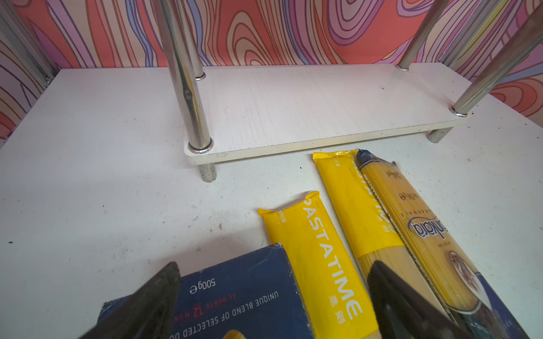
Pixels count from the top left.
The distance from the camera to the spot at pixel (91, 58) exceeds that to the spot at pixel (262, 211) by 7.6 inches.
The spot at pixel (392, 290) appears at a camera distance of 2.9 inches.
The photo places the spot at pixel (467, 163) at a depth of 14.6 inches.
From the lens, the spot at pixel (76, 283) is about 7.8 inches away.
The depth of the spot at pixel (175, 25) is 5.7 inches.
Seen from the camera, the spot at pixel (296, 250) lies at a depth of 8.5 inches.
The spot at pixel (392, 290) and the spot at pixel (76, 283) sit about 11.4 inches from each other.
